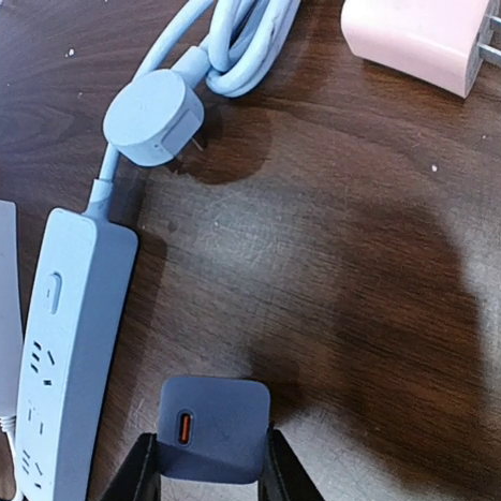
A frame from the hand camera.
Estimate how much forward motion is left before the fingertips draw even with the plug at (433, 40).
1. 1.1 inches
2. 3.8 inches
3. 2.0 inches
1
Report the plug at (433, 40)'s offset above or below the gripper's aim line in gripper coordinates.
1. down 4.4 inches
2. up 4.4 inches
2
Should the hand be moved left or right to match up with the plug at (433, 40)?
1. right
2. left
1
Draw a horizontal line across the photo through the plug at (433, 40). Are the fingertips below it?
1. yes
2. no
1
